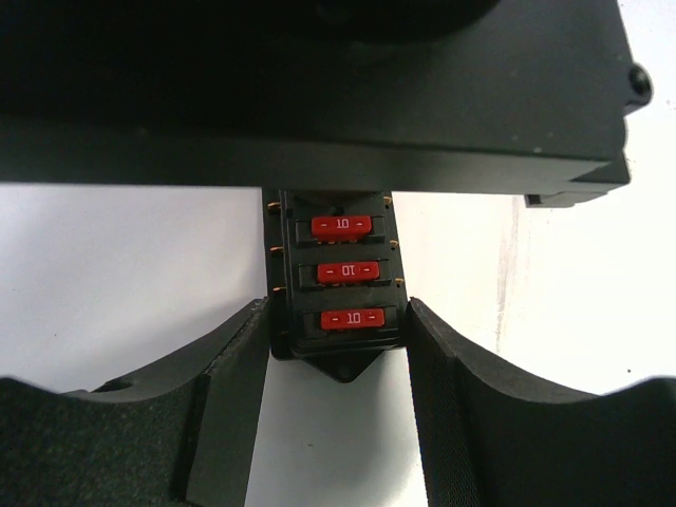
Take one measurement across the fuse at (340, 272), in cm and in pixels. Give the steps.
True span ≈ 2.1 cm
Edges: (317, 274), (378, 271)
Apparent span = √((378 − 317)² + (274 − 271)²) = 61 px
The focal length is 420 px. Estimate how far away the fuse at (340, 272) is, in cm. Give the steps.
Distance = focal length × true span / apparent span = 420 × 2.1 / 61 = 14.5 cm
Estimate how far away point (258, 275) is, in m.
0.16
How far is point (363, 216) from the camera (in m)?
0.15
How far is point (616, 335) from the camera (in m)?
0.17
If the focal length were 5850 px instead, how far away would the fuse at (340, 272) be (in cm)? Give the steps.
Distance = focal length × true span / apparent span = 5850 × 2.1 / 61 = 201.4 cm
